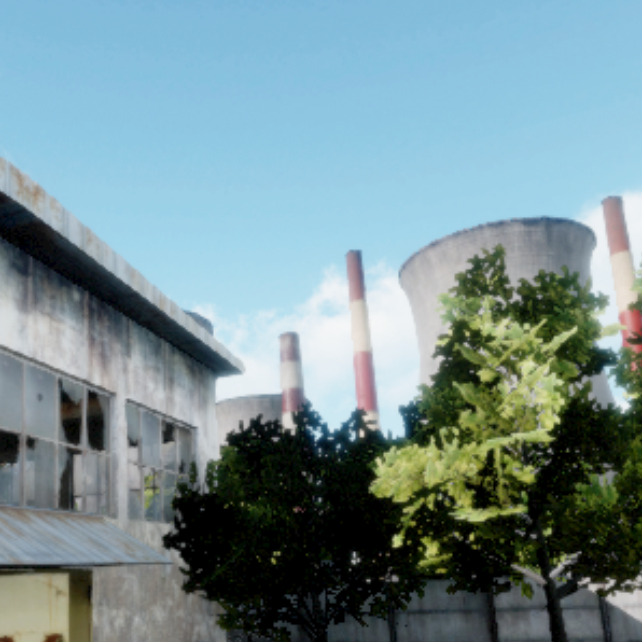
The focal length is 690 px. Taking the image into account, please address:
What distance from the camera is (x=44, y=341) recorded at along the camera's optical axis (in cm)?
1193

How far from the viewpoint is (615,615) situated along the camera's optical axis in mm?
19094

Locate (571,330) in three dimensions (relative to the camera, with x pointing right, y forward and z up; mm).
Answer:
(4572, 13772, -315)

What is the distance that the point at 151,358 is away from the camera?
15.9 m

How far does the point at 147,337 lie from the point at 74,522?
5.82 metres

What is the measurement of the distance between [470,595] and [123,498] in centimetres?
1154

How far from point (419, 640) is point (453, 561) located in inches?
339

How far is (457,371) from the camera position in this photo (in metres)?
15.1

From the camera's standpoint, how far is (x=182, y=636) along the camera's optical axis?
14.7 meters

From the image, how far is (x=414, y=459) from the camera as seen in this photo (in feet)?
45.8

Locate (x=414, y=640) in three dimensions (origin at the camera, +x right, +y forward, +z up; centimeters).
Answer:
(279, 1992, -963)

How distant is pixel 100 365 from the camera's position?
1363 cm

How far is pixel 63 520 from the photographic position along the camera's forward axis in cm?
1075

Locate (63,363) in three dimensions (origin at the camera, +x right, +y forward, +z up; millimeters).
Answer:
(-4824, 12380, -798)

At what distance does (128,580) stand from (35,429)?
17.9 ft

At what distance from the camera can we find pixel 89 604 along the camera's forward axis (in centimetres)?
1150

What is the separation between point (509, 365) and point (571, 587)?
4399 mm
